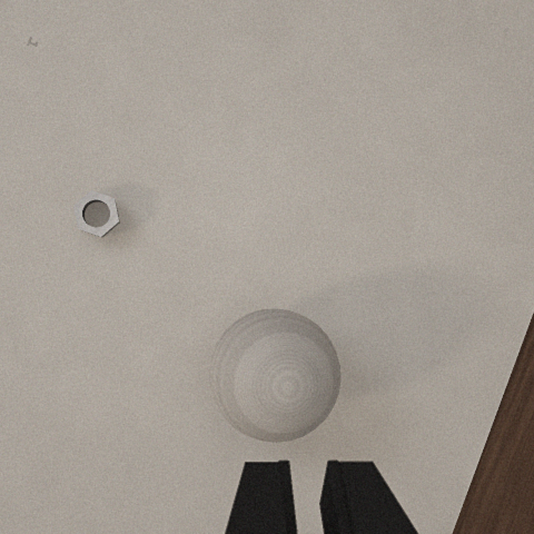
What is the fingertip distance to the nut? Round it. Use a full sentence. The Euclidean distance from the gripper fingertips to the nut is 11 cm.
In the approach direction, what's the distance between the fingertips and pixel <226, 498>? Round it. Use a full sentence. The gripper's remaining advance to be level with pixel <226, 498> is 4 cm.
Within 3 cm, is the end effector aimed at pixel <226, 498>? no
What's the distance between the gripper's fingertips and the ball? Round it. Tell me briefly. Measured from the fingertips, the ball is 4 cm away.
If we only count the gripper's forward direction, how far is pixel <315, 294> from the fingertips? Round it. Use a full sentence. In the pointing direction, the distance still to close between the jaws and pixel <315, 294> is 9 cm.
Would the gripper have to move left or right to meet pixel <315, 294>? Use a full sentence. Horizontally, pixel <315, 294> is offset from the gripper to the right.
